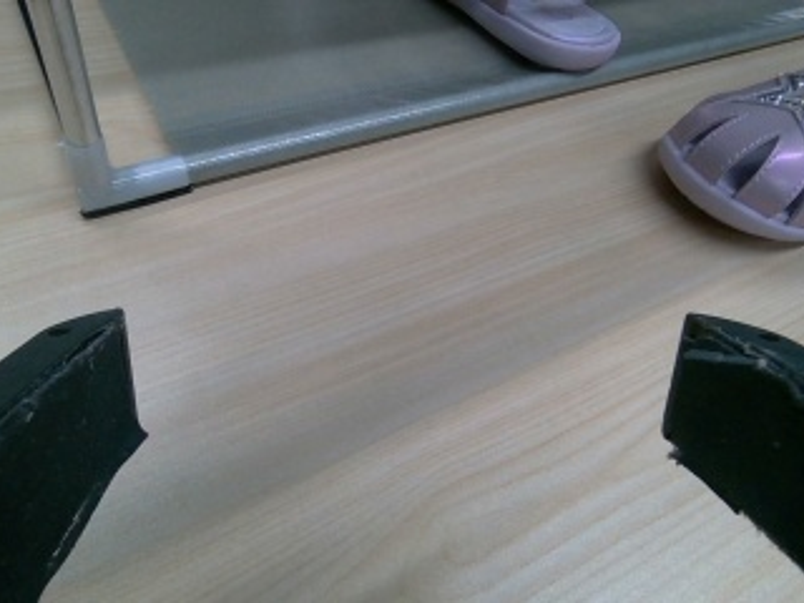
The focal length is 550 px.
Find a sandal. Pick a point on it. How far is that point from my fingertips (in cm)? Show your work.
Where the fingertips would meet: at (395, 338), depth ≈ 11.4 cm
Sandal: at (782, 152), depth ≈ 18.4 cm
Ahead = object depth - fingertip depth = 18.4 - 11.4 = 7.0 cm
Right of the fingertips ≈ 13.8 cm
Down from the fingertips ≈ -5.9 cm
Distance = sqrt(ahead^2 + right^2 + down^2) = sqrt(7.0^2 + 13.8^2 + (-5.9)^2) = 16.6 cm
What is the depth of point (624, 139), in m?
0.250
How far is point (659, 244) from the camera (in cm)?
21.3
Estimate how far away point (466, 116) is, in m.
0.239
